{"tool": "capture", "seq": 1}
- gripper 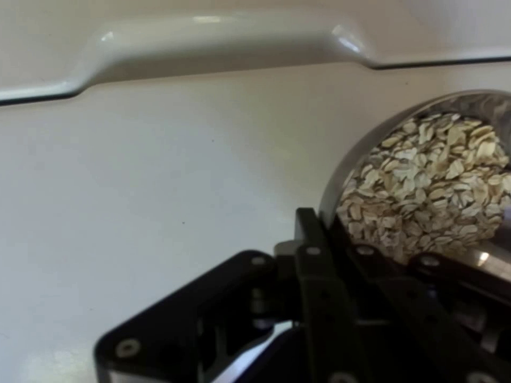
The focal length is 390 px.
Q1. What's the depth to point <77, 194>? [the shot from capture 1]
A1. 20.2 cm

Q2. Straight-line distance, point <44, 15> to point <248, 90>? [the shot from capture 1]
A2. 10.6 cm

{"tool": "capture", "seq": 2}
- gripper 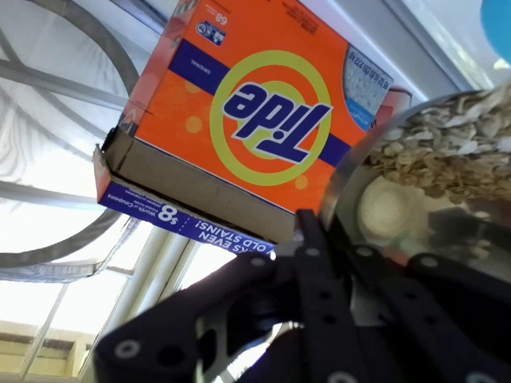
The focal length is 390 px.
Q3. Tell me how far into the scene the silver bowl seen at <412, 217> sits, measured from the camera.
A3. 19.6 cm

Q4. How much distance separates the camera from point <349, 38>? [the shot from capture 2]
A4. 39.0 cm

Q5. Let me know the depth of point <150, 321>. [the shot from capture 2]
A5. 9.3 cm

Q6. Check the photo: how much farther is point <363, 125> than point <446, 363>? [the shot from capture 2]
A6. 36.1 cm

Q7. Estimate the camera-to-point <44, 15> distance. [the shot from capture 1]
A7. 18.6 cm

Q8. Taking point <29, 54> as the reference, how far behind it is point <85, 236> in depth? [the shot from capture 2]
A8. 11.4 cm

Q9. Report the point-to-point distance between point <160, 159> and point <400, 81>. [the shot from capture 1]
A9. 14.2 cm

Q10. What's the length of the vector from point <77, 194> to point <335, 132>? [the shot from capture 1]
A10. 14.5 cm

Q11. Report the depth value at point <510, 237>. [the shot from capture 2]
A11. 18.3 cm

